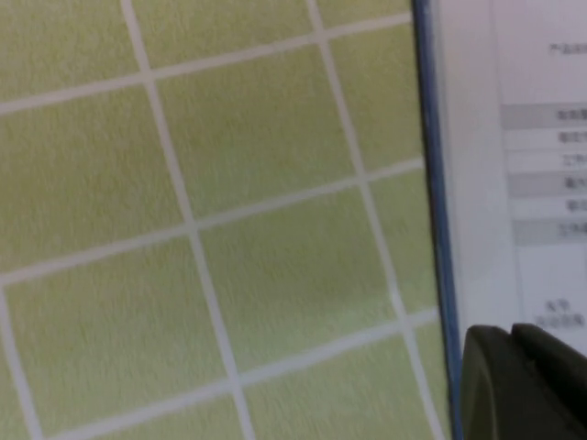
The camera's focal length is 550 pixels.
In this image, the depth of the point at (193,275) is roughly 6.3 inches.
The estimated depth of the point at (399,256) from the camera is 6.7 inches.
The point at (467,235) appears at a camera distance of 6.8 inches.
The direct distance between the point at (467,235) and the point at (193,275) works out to 3.4 inches.
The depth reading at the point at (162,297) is 6.2 inches.
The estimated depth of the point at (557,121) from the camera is 7.2 inches.
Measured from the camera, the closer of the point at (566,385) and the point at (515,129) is the point at (566,385).
